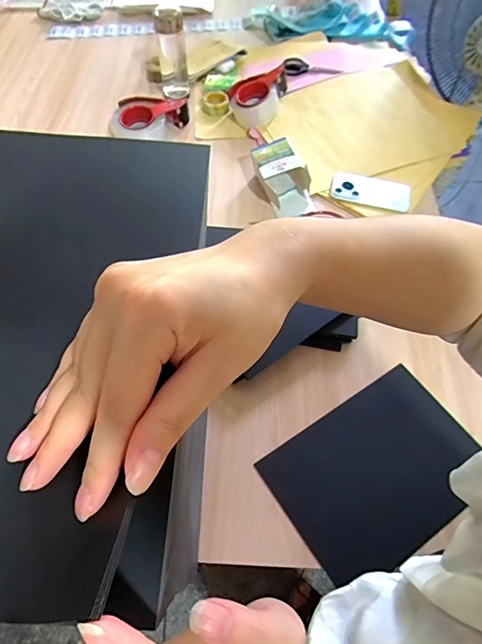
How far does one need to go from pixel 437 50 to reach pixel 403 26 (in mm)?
264

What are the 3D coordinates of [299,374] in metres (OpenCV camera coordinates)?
(0.097, 0.087, 0.694)

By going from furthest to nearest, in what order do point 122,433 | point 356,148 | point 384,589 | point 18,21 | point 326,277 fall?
point 18,21 → point 356,148 → point 384,589 → point 326,277 → point 122,433

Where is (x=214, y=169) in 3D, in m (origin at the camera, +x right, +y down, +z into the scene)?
(-0.062, -0.343, 0.954)

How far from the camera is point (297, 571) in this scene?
1.779 ft

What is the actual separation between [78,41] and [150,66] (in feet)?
1.002

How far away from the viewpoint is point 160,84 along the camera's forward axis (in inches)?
44.67

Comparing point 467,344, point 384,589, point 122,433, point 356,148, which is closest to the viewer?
point 122,433

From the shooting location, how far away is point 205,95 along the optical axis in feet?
3.584

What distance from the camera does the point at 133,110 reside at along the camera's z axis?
979 millimetres

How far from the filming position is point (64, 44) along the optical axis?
125.3 cm

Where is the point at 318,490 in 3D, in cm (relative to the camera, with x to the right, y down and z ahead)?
(11.1, 24.4, 60.4)

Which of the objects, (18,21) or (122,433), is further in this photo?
(18,21)

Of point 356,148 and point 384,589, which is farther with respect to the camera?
point 356,148

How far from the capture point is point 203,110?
107.6 cm

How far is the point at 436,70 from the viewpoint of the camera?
3.643 ft

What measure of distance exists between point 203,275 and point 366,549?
1.774 ft

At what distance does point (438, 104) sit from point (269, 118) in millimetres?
413

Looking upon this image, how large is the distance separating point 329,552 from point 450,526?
168mm

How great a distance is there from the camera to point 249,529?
1.854 ft

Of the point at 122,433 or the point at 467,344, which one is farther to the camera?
the point at 467,344

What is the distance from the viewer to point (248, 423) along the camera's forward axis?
0.645m

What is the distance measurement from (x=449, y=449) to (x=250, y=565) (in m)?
0.333
